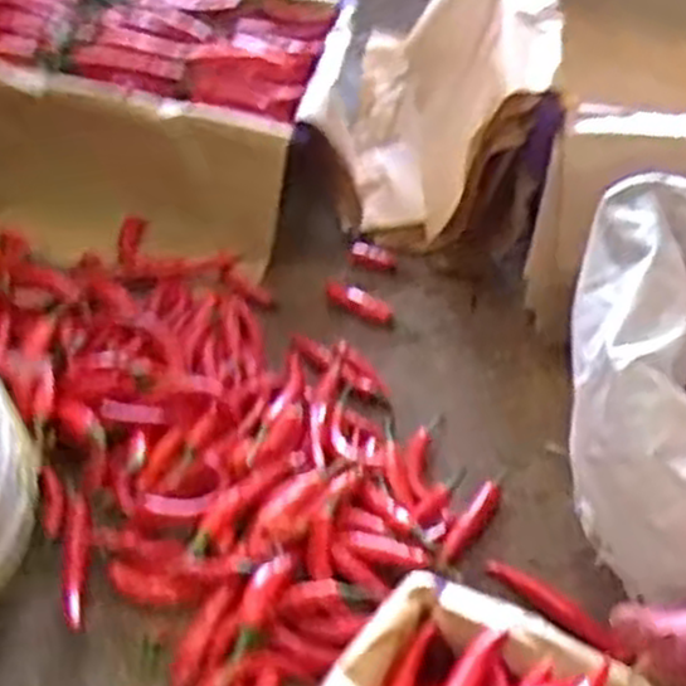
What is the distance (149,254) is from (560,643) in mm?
749

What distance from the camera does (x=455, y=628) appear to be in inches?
25.73

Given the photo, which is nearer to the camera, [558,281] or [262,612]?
[262,612]

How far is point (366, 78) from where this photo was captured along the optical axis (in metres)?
1.545

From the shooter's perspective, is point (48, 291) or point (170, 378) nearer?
point (170, 378)

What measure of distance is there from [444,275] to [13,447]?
616mm

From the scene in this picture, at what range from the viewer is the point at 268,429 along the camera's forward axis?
2.978 ft

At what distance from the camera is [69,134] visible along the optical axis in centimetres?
116.6

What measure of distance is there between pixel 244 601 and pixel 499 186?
601mm

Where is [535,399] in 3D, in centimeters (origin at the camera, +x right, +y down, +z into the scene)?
(20.5, 6.0, 106.8)

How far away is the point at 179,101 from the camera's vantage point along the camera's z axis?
1.169 m

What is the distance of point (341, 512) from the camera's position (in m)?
0.858

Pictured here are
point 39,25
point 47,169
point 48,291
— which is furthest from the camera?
point 39,25

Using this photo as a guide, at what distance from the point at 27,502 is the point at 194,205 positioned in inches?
19.84

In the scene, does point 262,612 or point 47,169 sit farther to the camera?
point 47,169

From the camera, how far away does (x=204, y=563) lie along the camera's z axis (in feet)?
2.635

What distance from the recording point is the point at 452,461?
3.200 ft

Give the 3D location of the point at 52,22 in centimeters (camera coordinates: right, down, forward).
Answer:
(-37.6, -41.6, 131.1)

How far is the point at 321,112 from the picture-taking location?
1199mm

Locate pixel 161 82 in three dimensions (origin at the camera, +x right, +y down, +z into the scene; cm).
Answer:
(-21.7, -31.2, 121.1)

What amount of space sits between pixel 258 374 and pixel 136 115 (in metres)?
0.377

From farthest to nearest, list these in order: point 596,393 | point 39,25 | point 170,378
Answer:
1. point 39,25
2. point 170,378
3. point 596,393

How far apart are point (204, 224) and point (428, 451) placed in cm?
42.8
